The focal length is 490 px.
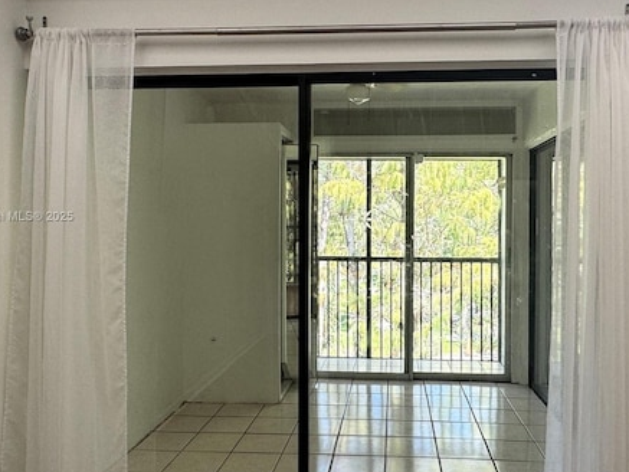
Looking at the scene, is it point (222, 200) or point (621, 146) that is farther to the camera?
point (222, 200)

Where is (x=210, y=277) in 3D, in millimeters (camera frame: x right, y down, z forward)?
(-451, 178, 2211)

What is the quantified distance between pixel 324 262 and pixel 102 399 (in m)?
0.99

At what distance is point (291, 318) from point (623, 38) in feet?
5.48

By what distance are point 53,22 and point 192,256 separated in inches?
42.6

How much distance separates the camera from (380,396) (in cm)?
217

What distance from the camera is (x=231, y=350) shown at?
7.33 feet

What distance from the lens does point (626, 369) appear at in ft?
5.37

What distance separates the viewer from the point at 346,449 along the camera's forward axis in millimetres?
2168

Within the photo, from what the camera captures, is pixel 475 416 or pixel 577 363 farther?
pixel 475 416

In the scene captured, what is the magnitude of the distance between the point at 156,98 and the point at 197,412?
4.60 feet

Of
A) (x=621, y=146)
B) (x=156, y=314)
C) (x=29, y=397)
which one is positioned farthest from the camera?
(x=156, y=314)

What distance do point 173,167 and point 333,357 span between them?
3.54 feet

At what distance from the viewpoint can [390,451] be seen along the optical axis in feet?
7.03

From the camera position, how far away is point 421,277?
2.07 m

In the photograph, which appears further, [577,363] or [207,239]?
[207,239]

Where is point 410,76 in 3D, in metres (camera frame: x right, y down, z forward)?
(0.39, -0.64, 1.93)

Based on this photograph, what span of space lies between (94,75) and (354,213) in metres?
1.14

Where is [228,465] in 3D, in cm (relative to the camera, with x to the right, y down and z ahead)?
(-38, 103, 229)

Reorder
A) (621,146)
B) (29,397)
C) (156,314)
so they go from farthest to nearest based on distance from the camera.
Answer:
(156,314)
(29,397)
(621,146)

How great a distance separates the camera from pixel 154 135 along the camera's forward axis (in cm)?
216

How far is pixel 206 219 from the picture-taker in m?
2.19

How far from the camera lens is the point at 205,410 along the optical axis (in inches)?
90.7
